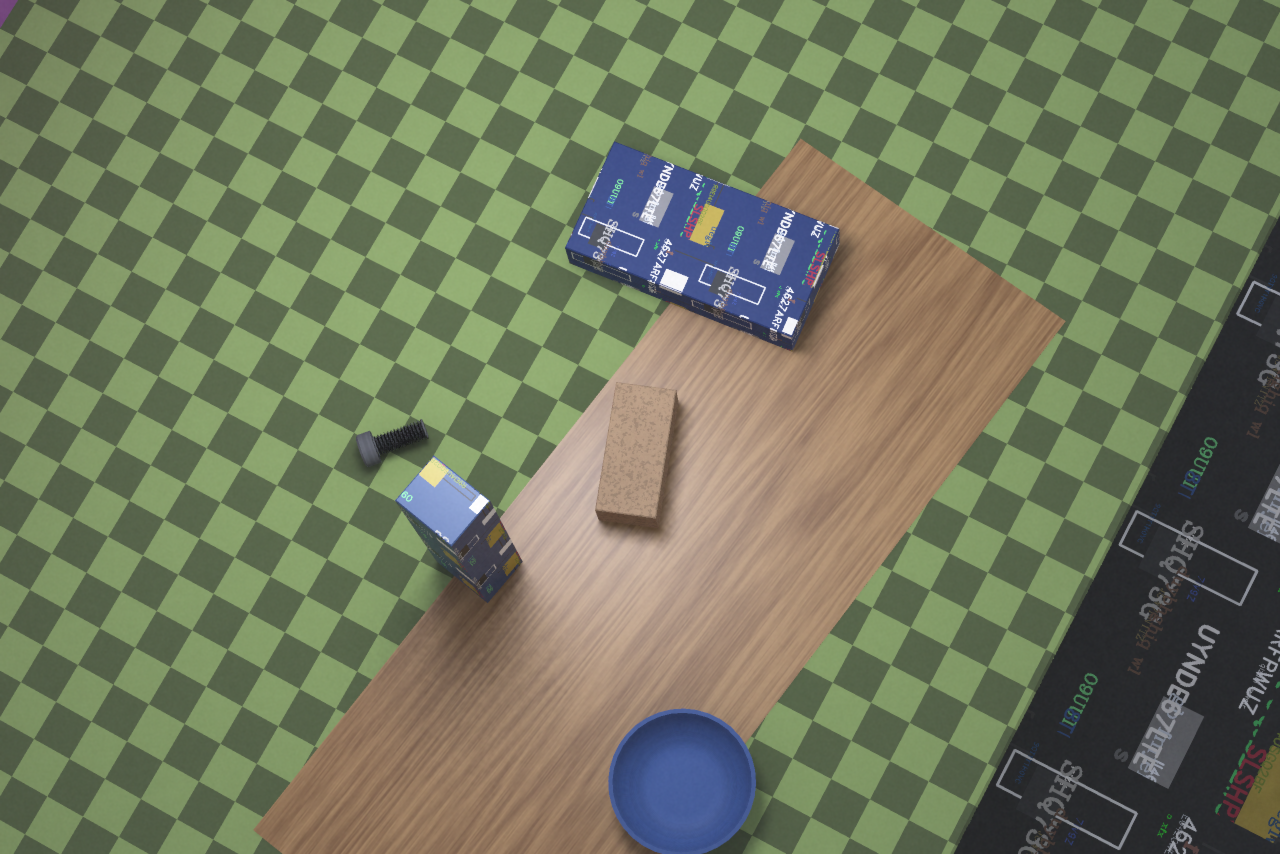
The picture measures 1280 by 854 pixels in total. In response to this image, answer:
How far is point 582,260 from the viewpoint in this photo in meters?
1.929

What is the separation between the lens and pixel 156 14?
2.028 metres

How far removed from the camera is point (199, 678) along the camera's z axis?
189.0 cm

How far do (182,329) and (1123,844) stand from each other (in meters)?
1.037

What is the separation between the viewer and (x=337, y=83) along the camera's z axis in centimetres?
200.3

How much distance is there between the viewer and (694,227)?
191.3 cm

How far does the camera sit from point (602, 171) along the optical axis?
1929 mm

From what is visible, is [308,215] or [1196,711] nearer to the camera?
[308,215]

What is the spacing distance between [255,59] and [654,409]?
16.81 inches

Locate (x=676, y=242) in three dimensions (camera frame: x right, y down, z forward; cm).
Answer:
(2.7, -13.4, 191.1)

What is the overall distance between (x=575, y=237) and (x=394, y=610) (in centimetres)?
30.1

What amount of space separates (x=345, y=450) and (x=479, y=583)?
0.554 feet

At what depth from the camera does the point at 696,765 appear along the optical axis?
184.4 centimetres

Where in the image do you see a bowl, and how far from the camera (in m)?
(682, 782), 1.842 m

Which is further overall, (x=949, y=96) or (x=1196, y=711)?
(x=1196, y=711)

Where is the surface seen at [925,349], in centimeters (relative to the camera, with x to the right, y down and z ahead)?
(20.8, -5.7, 191.6)

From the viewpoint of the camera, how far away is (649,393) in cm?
188.7

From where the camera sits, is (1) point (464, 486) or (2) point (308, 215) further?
(2) point (308, 215)
